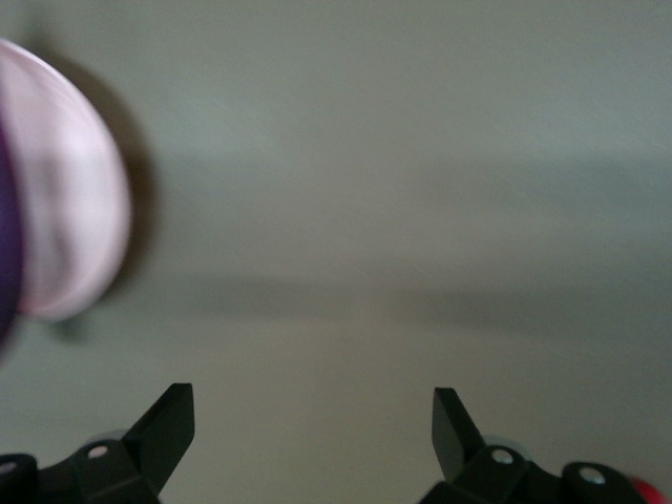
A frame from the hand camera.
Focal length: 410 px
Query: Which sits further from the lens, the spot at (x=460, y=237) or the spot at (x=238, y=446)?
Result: spot at (x=238, y=446)
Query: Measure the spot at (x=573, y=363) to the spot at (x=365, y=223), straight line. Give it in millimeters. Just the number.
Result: 180
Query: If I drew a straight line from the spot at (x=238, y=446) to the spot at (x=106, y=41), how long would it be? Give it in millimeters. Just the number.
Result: 321
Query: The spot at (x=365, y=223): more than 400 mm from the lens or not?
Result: nope
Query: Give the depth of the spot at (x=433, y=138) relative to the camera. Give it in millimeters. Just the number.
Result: 267
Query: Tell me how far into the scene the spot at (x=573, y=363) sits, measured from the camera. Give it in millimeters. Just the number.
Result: 289
